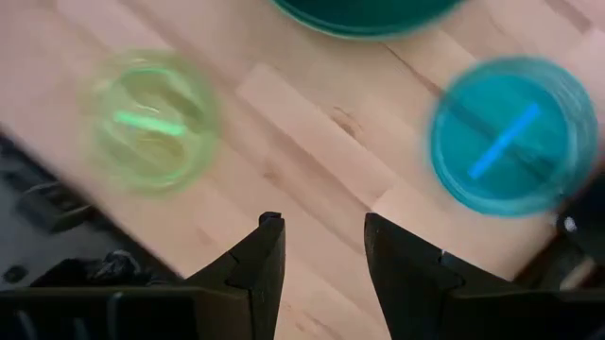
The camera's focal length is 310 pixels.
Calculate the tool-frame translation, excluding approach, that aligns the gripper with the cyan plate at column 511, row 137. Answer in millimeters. The gripper should go 213 mm right and 24 mm down.
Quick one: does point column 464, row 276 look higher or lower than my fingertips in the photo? Point column 464, row 276 is lower in the photo.
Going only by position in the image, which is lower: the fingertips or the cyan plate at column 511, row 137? The fingertips are lower in the image.
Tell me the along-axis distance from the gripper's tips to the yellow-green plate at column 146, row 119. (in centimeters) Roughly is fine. 24 cm forward.
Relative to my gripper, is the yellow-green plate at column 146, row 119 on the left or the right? Pretty sure it's left.
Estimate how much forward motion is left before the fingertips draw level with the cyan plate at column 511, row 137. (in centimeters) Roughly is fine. Approximately 22 cm.
